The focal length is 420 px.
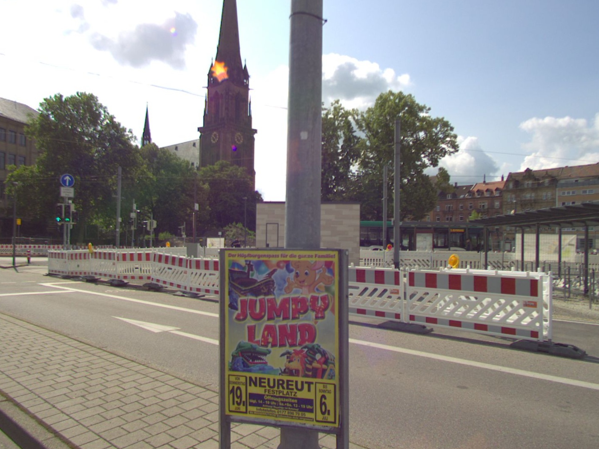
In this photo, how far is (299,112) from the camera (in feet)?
7.26

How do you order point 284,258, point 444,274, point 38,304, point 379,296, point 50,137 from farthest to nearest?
1. point 50,137
2. point 444,274
3. point 284,258
4. point 379,296
5. point 38,304

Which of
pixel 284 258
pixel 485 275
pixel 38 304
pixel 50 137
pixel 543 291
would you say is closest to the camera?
pixel 543 291

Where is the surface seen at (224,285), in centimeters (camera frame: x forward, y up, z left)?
(1606, -227, 285)

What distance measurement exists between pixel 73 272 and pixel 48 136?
46.2 metres

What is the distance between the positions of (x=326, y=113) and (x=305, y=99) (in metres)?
0.17

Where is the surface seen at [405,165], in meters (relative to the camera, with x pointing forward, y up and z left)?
(52.25, 6.87, -12.81)

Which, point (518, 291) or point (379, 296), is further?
point (379, 296)

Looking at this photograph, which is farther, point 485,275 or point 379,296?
point 379,296

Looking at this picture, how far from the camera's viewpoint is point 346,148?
194ft

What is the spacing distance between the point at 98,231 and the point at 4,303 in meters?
74.4

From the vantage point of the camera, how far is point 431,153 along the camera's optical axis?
51.7m

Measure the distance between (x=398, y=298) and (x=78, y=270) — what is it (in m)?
12.1

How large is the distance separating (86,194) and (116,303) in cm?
4705

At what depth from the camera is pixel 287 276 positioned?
30.9ft

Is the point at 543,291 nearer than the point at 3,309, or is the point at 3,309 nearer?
the point at 543,291

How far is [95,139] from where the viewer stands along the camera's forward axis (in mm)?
53096

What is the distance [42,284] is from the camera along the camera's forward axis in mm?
14388

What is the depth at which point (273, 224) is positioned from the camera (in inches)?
592

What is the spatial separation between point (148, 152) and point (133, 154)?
24.7 feet

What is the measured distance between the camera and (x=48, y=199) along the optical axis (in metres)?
51.2

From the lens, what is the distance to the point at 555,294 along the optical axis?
6393 mm

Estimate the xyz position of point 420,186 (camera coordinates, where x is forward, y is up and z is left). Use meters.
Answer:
(53.08, 4.55, -14.77)
